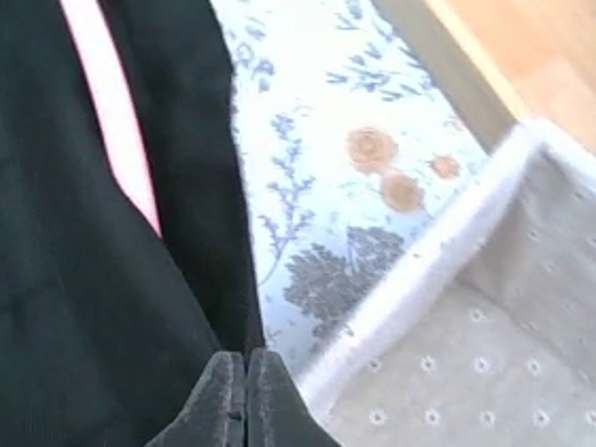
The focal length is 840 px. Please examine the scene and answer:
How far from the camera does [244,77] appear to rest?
609 mm

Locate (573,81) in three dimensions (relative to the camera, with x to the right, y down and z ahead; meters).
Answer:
(0.203, -0.105, 0.632)

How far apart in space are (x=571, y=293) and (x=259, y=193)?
8.47 inches

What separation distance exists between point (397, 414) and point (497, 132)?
0.208 meters

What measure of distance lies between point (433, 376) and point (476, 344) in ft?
0.117

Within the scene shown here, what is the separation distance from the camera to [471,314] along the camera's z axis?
54.3cm

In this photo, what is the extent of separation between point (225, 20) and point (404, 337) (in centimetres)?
27.2

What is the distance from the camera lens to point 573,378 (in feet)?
1.746

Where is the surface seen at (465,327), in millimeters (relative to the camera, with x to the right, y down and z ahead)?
(107, 67, 540)

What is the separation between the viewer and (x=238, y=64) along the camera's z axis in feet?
2.012

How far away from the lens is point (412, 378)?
1.718ft

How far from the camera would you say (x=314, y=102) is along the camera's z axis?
0.607 m

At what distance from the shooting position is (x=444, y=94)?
2.027ft

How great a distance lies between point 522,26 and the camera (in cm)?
64.8

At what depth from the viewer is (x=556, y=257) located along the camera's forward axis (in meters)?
0.453

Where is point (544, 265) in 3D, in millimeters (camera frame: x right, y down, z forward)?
(135, 24, 466)
